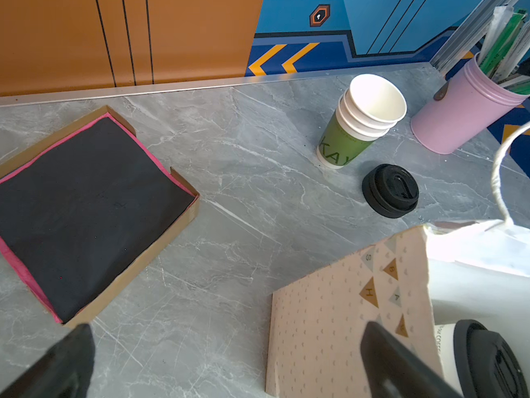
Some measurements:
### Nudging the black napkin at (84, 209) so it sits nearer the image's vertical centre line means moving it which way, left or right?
right

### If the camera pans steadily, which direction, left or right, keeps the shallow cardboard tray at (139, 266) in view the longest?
left

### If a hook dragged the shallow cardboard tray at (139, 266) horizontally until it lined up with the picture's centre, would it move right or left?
right

